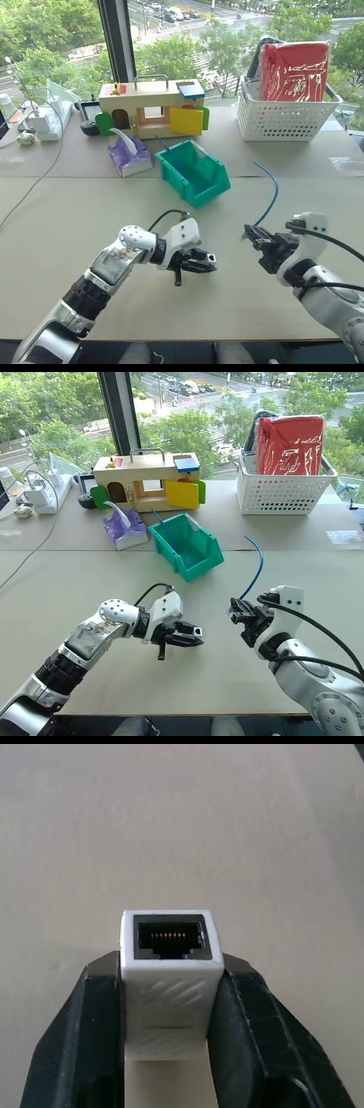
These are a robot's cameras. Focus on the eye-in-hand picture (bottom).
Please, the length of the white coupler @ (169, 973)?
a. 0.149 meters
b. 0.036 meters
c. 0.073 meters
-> b
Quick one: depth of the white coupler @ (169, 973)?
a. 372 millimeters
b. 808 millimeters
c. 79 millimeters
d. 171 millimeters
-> c
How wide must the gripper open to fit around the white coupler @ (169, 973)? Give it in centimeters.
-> 1.9 centimeters
